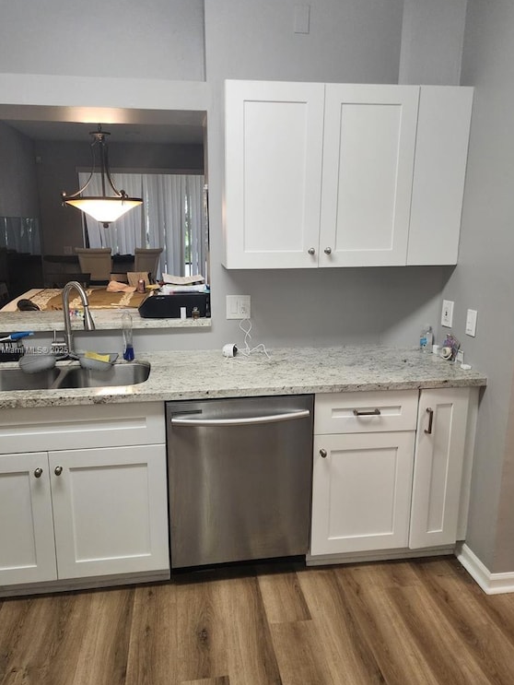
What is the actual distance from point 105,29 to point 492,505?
2669mm

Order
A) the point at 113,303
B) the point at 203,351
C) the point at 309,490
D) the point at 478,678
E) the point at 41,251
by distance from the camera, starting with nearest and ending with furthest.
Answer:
the point at 478,678, the point at 309,490, the point at 203,351, the point at 113,303, the point at 41,251

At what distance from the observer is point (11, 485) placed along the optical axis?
1811 mm

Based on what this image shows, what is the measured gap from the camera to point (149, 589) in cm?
201

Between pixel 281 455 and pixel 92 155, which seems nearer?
pixel 281 455

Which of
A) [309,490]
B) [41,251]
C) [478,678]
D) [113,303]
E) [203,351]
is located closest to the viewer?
[478,678]

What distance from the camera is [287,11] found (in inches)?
85.5

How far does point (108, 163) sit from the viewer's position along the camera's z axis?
15.9 ft

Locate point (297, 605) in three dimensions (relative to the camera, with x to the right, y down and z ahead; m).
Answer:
(0.17, 1.07, 1.94)

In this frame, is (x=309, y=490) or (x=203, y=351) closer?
(x=309, y=490)

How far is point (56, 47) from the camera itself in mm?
2113

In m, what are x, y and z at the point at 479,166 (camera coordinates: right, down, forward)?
(0.93, -0.74, 2.05)

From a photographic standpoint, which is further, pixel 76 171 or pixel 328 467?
pixel 76 171

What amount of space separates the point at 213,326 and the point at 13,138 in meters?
3.57

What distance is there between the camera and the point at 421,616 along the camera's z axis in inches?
74.7

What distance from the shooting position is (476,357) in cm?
211

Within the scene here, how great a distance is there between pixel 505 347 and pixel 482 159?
0.79 metres

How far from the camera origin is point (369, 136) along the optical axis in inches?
80.2

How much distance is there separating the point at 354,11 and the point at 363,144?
0.70 meters

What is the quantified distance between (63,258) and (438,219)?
332 centimetres

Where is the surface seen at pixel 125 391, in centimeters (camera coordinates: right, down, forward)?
(-50, 19, 181)

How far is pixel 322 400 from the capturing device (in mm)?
1965

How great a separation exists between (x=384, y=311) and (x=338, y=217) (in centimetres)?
68
